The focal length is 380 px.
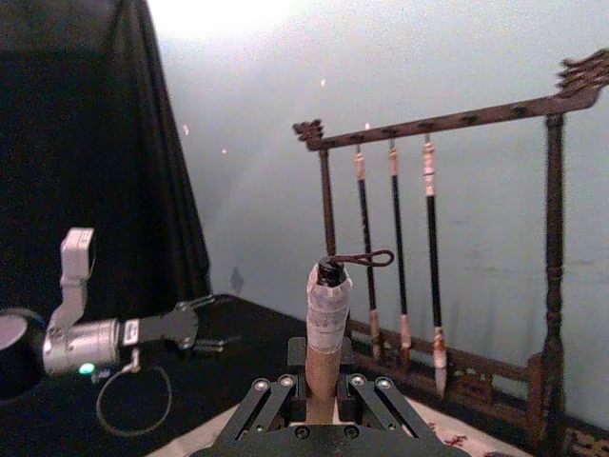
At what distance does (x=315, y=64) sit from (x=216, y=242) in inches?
22.59

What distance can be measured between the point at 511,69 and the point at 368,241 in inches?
9.53

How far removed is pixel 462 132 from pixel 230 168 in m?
0.567

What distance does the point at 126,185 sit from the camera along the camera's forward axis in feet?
3.290

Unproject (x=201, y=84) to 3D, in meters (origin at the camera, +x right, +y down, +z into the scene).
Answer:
(-0.247, -0.354, 0.912)

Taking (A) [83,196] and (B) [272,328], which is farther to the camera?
(A) [83,196]

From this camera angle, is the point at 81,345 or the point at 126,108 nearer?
the point at 81,345

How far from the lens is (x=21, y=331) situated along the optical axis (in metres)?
0.424

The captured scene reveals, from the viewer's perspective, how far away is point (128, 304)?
1010 millimetres

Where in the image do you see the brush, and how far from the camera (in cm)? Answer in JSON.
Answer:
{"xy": [328, 308], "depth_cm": 11.2}

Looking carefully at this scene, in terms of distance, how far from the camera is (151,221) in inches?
41.11

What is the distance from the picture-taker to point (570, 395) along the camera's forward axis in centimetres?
42.5

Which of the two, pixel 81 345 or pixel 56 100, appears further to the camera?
pixel 56 100

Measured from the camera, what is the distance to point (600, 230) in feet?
1.218

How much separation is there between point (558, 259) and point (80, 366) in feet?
1.677

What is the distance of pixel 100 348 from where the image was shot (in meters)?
0.447

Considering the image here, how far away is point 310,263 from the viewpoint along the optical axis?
2.417 ft

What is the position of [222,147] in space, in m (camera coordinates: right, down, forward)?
(-0.192, -0.196, 0.897)
